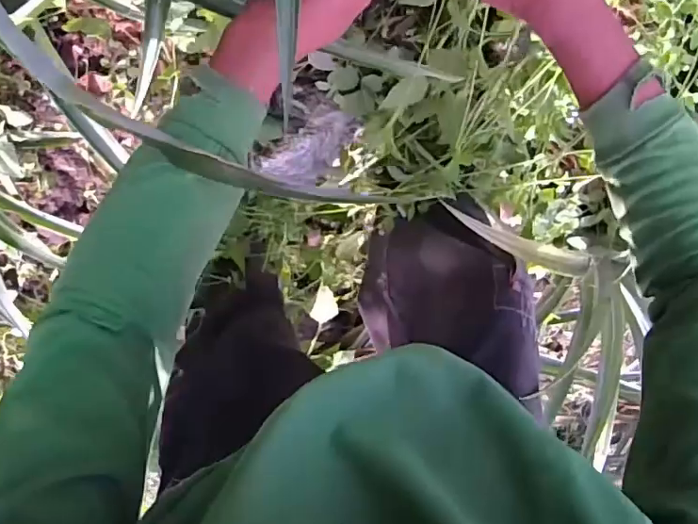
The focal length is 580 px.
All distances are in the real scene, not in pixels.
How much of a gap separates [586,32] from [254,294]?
0.668m

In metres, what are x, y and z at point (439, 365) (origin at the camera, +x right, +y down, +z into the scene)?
(0.044, 0.051, 0.277)

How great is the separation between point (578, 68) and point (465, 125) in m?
0.327

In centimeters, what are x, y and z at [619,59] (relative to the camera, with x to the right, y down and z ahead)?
(18.4, -12.2, 33.7)

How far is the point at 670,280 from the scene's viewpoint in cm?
35.1

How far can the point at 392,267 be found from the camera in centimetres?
79.7

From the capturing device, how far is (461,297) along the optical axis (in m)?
0.640

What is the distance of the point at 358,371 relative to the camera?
0.926 feet

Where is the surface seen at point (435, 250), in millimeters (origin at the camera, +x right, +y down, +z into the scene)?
(104, -11, 699)

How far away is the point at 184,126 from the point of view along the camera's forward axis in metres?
0.355

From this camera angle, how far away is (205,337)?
2.725ft

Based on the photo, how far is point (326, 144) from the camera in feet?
2.655

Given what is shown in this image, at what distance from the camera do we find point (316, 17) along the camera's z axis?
0.383 m

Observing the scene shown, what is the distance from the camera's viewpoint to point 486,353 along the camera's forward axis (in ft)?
1.890

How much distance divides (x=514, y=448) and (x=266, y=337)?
0.697 metres
